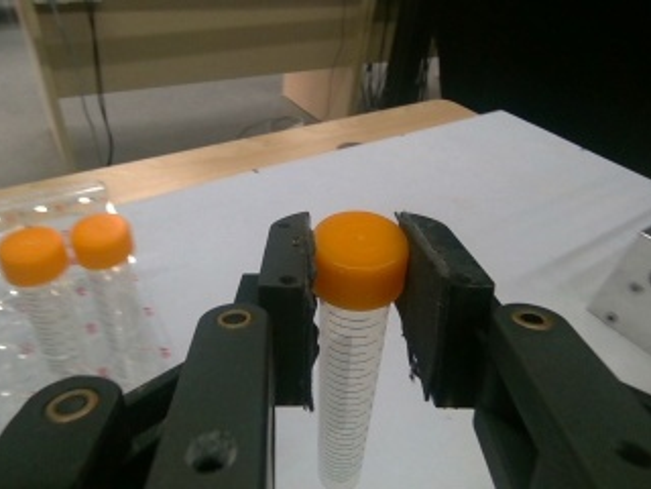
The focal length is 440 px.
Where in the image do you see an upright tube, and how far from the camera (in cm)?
(352, 392), 10.8 cm

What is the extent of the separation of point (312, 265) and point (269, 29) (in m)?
1.637

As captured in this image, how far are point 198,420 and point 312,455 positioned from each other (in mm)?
193

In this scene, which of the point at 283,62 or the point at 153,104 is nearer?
the point at 283,62

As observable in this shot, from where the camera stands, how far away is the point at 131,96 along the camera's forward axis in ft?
7.007

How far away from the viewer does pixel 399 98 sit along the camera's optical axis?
156.2 centimetres

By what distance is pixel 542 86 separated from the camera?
1185 mm

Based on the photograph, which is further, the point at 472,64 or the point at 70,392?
the point at 472,64

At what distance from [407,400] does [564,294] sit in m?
0.169

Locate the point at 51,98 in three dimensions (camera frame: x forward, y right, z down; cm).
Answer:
(130.9, -83.6, -44.5)

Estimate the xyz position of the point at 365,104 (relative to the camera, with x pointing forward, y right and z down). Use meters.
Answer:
(1.920, 0.170, -0.604)

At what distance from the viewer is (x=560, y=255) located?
382mm

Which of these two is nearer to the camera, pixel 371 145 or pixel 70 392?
pixel 70 392

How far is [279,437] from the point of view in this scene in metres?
0.229

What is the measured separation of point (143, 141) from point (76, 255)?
182.5 cm

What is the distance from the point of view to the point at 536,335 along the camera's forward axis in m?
0.069

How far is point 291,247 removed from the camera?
0.292ft

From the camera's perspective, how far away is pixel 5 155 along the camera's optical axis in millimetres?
1617
